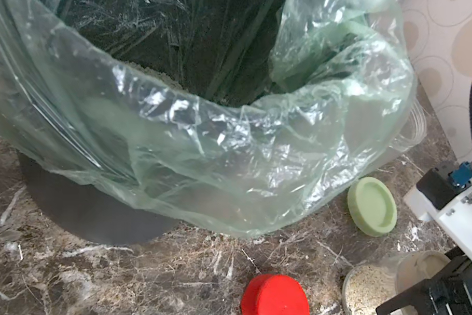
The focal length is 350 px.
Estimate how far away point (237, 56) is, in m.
0.305
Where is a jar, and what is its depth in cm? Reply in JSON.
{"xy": [381, 278], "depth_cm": 46.8}
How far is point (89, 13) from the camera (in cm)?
29.4
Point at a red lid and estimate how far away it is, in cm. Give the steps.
Location: (274, 300)
Edge pixels: (242, 314), (309, 308)
Size in pixels = √((309 - 242)² + (314 - 308)²) = 67 px
Actual size ≈ 7.1 cm
Distance from the camera = focal length · actual size / size in pixels = 350 · 7.1 / 67 = 37.1 cm
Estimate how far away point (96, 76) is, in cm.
11.0
